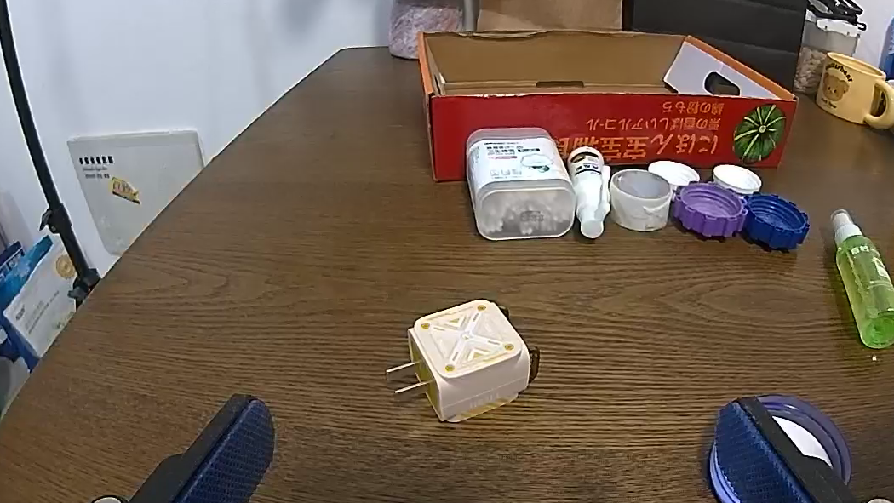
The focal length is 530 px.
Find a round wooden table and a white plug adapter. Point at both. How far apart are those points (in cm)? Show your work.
Round wooden table: at (345, 250), depth ≈ 32.7 cm
White plug adapter: at (467, 359), depth ≈ 21.3 cm
Offset in the image plane ≈ 9.5 cm
Depth offset = 32.7 - 21.3 = 11.4 cm
Distance = sqrt(offset in the image plane^2 + depth offset^2) = sqrt(9.5^2 + 11.4^2) = 14.8 cm
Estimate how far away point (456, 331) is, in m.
0.226
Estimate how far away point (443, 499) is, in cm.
19.3
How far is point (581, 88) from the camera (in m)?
0.597
